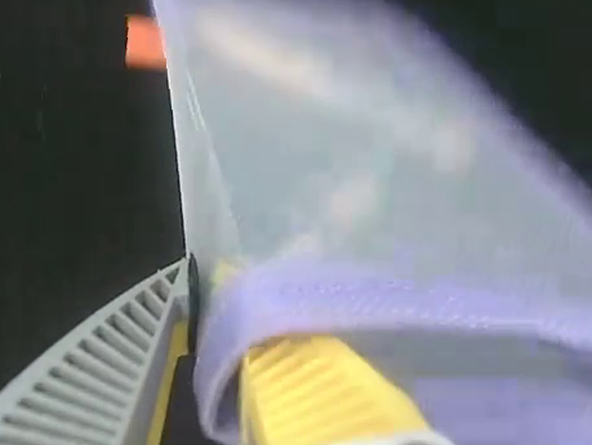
The estimated depth of the spot at pixel x=10, y=280 from the camera is 28.0 cm.
Weighing the spot at pixel x=379, y=410 against the spot at pixel x=52, y=79 for camera distance, the nearer is the spot at pixel x=379, y=410.
The segment joining the spot at pixel x=52, y=79 and the spot at pixel x=54, y=10 has a length of 3.4 cm.
In the real scene, the spot at pixel x=10, y=280 and the spot at pixel x=342, y=307 are separated by 21.6 cm, point to point.
